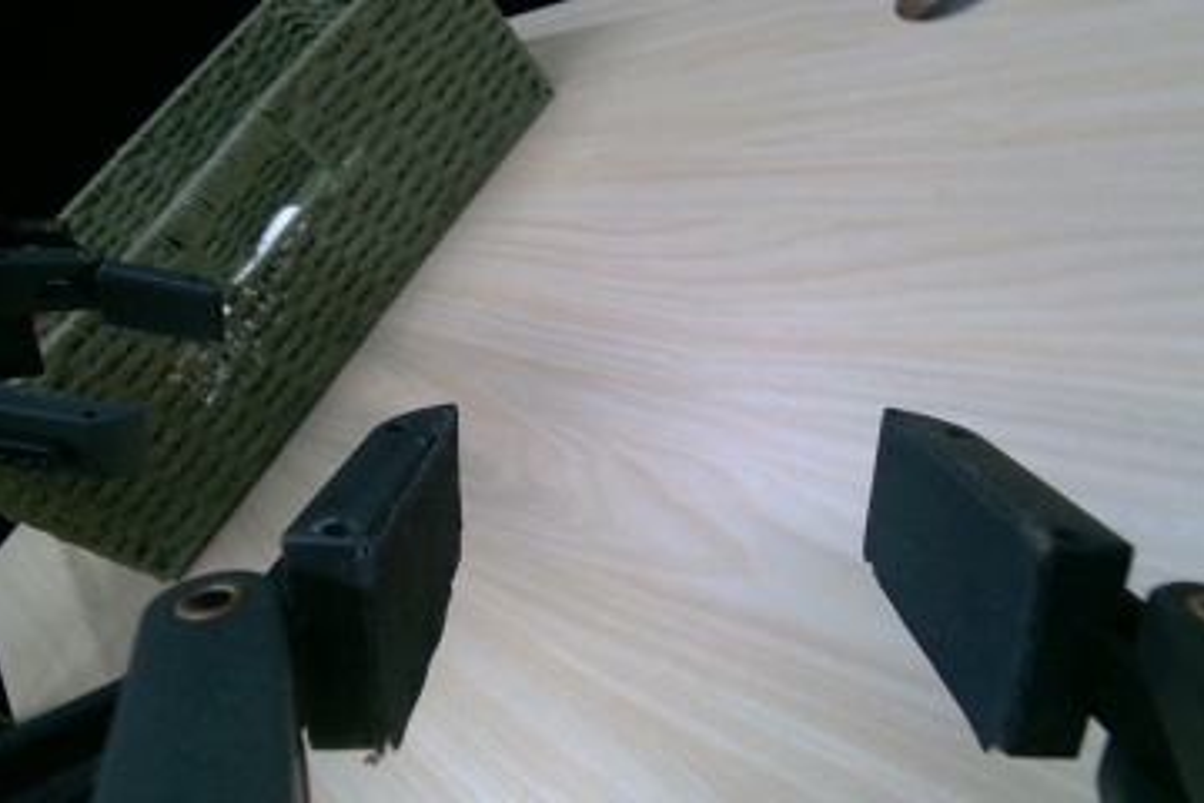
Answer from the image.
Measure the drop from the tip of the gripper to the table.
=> 0.113 m
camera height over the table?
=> 0.195 m
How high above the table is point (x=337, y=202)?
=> 0.063 m
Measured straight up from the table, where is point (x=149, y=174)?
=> 0.102 m
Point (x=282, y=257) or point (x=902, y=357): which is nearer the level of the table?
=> Point (x=902, y=357)
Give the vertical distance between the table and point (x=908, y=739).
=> 0.000 m
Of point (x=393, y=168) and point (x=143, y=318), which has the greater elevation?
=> Point (x=143, y=318)
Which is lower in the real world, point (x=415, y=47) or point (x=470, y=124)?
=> Point (x=470, y=124)
